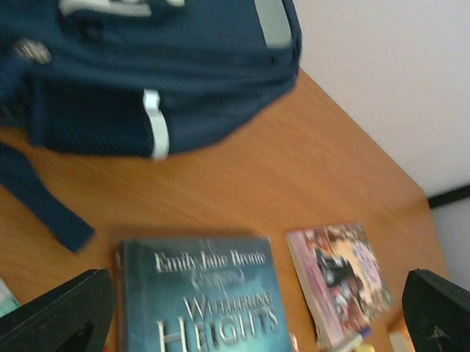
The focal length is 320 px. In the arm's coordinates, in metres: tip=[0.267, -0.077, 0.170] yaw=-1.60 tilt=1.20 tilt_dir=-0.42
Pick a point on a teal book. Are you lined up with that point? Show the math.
Teal book: pixel (203, 311)
Going straight down, the gripper lands at: (78, 338)
Error right in the image ≈ 0.074 m
Error up in the image ≈ 0.023 m
Image right, in the arm's axes = (cos(yaw), sin(yaw)) = (cos(-1.60), sin(-1.60)) = (-0.029, -1.000)
Image up, in the arm's axes = (-sin(yaw), cos(yaw)) = (1.000, -0.029)
Move = error right × image right + error up × image up = 0.074 × (-0.029, -1.000) + 0.023 × (1.000, -0.029) = (0.021, -0.075) m
Goal = tip + move = (0.267, -0.077) + (0.021, -0.075) = (0.288, -0.152) m
Length of the move = √(0.021² + (-0.075)²) = 0.078 m
Lined up (within 0.02 m)? 0.078 ≥ 0.02, so no
